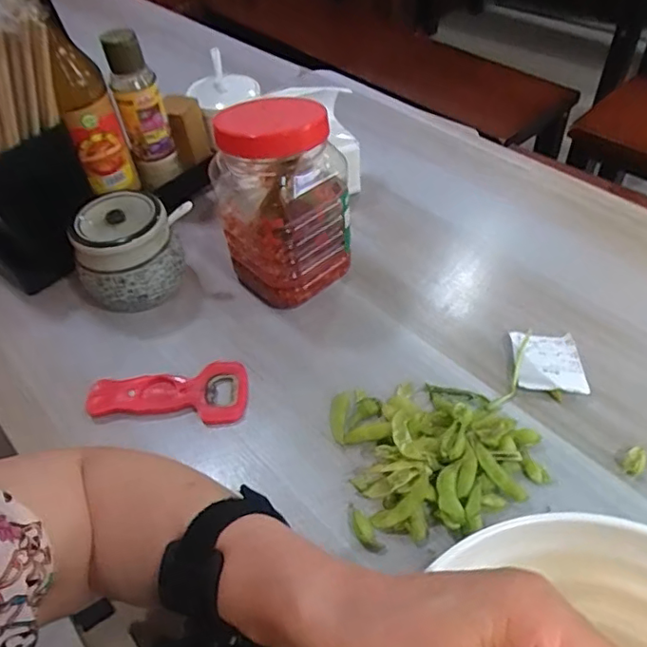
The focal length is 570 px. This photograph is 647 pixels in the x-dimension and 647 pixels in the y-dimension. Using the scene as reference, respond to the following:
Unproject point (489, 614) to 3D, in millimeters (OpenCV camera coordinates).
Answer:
(54, 94, 183)

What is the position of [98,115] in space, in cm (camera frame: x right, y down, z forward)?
(-21.5, -19.9, 54.8)

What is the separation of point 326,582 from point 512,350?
0.308 m

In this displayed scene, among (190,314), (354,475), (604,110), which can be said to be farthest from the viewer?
(604,110)

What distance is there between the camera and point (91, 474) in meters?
0.326

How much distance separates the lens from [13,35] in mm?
428

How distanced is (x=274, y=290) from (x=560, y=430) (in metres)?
0.264

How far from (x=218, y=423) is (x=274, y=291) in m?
0.132

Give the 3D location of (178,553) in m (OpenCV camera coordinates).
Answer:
(-0.069, 0.109, 0.270)

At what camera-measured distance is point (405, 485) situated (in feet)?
1.273

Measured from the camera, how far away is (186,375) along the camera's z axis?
1.569 feet

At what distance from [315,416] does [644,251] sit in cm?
37.2

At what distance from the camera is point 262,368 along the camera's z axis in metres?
0.488

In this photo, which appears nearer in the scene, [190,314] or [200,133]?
[190,314]

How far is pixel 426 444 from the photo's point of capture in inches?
16.41

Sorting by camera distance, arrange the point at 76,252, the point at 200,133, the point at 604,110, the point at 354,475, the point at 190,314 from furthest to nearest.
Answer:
the point at 604,110 > the point at 200,133 > the point at 190,314 > the point at 76,252 > the point at 354,475

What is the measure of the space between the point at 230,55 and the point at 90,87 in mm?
432

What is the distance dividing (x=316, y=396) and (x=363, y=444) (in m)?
0.060

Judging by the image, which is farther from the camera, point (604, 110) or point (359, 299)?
point (604, 110)

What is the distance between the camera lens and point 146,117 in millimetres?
578

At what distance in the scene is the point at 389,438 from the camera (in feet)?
1.367

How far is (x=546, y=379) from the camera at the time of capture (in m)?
0.448

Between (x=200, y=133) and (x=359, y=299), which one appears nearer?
(x=359, y=299)
